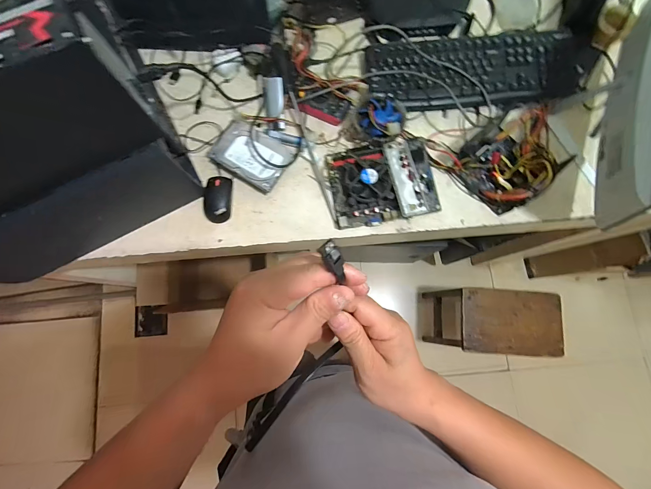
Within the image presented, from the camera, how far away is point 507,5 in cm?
66.7

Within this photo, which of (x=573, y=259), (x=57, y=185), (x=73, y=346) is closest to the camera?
(x=57, y=185)

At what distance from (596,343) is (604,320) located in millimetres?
112

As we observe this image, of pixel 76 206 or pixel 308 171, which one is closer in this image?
pixel 76 206

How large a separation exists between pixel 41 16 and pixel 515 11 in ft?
2.737

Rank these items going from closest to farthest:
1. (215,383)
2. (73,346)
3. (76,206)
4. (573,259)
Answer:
(215,383)
(76,206)
(573,259)
(73,346)

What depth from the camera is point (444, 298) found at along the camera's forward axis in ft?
3.946

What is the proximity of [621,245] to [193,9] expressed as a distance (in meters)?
1.266

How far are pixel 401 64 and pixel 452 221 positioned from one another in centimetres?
34.6

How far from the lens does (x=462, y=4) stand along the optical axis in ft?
2.132

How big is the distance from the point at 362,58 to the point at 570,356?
5.333ft

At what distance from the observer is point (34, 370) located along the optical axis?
1.303 metres

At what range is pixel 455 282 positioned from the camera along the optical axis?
137.9 centimetres

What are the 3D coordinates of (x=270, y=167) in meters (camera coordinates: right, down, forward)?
(-0.110, -0.153, 0.603)

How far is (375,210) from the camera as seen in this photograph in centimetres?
61.9

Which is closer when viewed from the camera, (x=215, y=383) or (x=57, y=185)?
(x=215, y=383)

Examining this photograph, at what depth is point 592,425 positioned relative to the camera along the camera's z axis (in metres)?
1.361

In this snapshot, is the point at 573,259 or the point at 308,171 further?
the point at 573,259

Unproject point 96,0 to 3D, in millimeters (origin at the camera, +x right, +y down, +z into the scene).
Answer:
(-354, -378, 471)

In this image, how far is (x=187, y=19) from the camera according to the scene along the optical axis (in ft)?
1.936

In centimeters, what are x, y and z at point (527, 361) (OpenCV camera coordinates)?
(87.7, 50.7, 132.0)

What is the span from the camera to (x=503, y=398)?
132.3 centimetres

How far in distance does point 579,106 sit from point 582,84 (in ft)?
0.147
